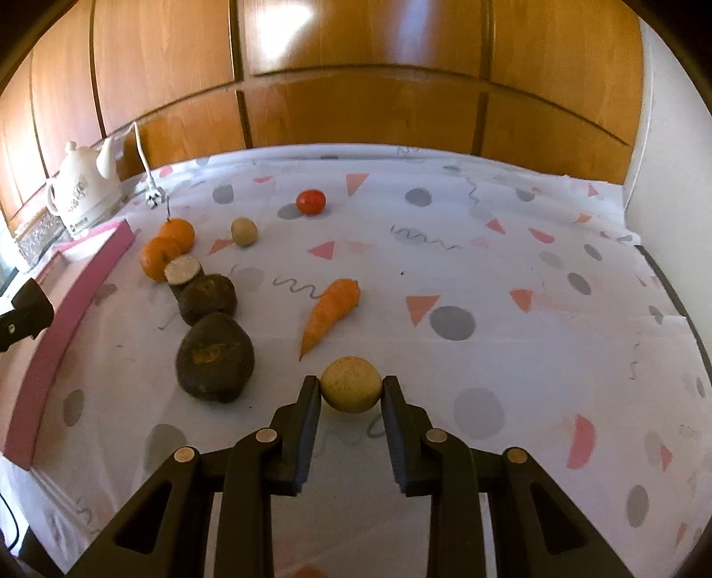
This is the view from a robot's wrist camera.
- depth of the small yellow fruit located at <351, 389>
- 0.107 m
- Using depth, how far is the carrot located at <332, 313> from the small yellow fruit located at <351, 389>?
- 0.065 m
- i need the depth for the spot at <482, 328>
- 0.163 m
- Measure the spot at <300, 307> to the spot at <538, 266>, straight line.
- 0.215 m
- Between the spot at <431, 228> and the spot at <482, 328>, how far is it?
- 0.124 m
